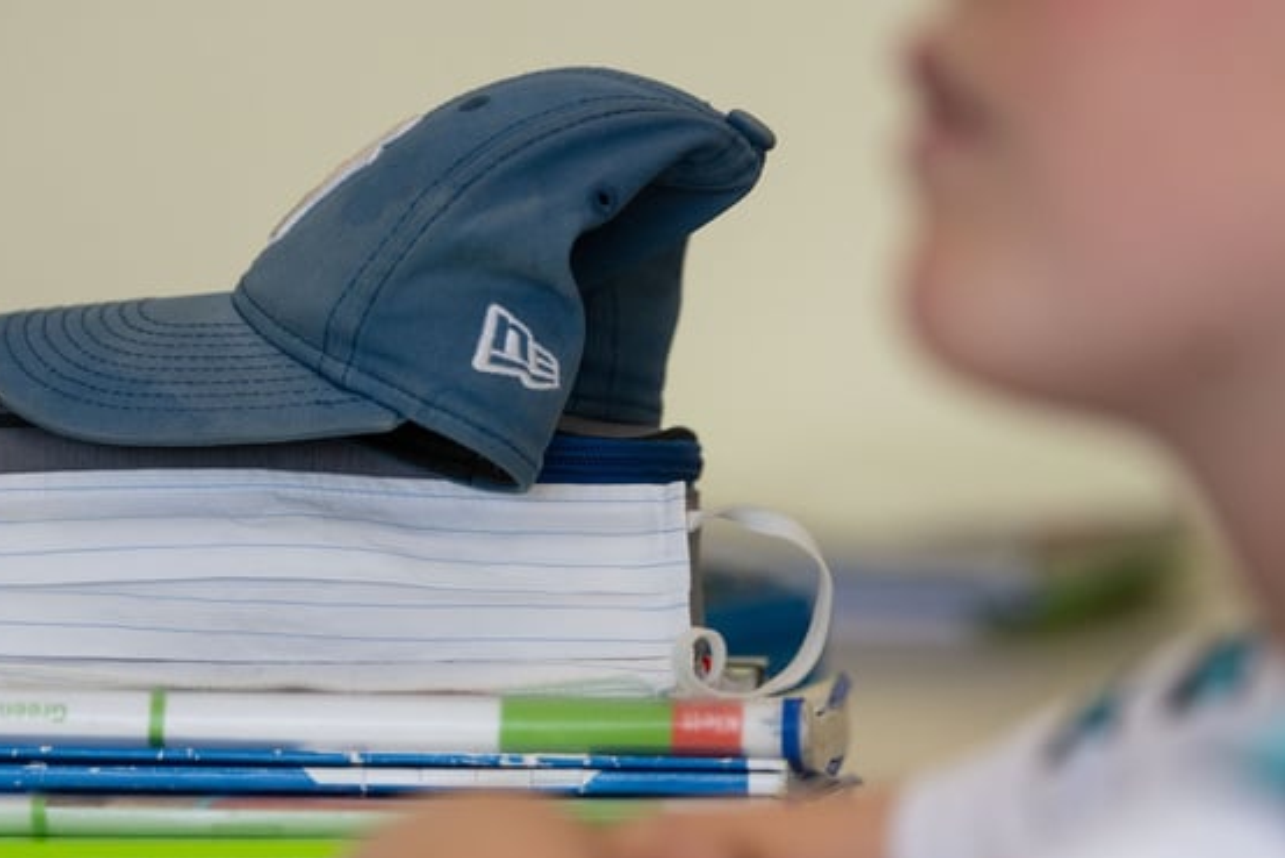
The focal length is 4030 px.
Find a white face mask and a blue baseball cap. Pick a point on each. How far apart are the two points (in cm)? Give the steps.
White face mask: pixel (307, 582), depth ≈ 96.6 cm
Blue baseball cap: pixel (424, 284), depth ≈ 94.6 cm
Difference in the image plane ≈ 7.5 cm
Depth difference = 96.6 − 94.6 = 2.0 cm
Straight-line distance = √(difference in the image plane² + depth difference²) = √(7.5² + 2.0²) = 7.8 cm
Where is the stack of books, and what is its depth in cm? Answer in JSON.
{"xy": [187, 754], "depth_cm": 90.6}
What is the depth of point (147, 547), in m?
0.971
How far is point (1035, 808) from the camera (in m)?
0.716
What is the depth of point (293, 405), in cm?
94.9
